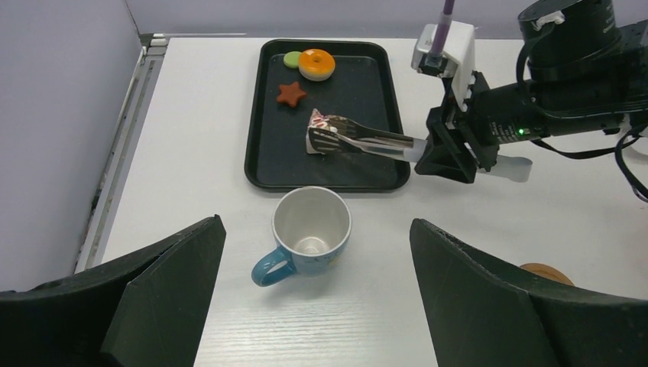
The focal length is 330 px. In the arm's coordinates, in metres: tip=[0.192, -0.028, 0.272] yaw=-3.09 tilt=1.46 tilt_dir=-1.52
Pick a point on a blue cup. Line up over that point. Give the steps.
Blue cup: pixel (311, 215)
Spot straight below the gripper: (314, 331)
Error right in the picture ≈ -0.008 m
Error up in the picture ≈ 0.119 m
Picture right, in the arm's axes = (cos(yaw), sin(yaw)) = (cos(-3.09), sin(-3.09)) = (-0.999, -0.052)
Picture up, in the arm's axes = (-sin(yaw), cos(yaw)) = (0.052, -0.999)
Move = error right × picture right + error up × picture up = -0.008 × (-0.999, -0.052) + 0.119 × (0.052, -0.999) = (0.014, -0.118) m
Goal = tip + move = (0.192, -0.028) + (0.014, -0.118) = (0.206, -0.146) m
Distance to move = √(0.014² + (-0.118)²) = 0.119 m
Already lined up (within 0.02 m)? 0.119 ≥ 0.02, so no
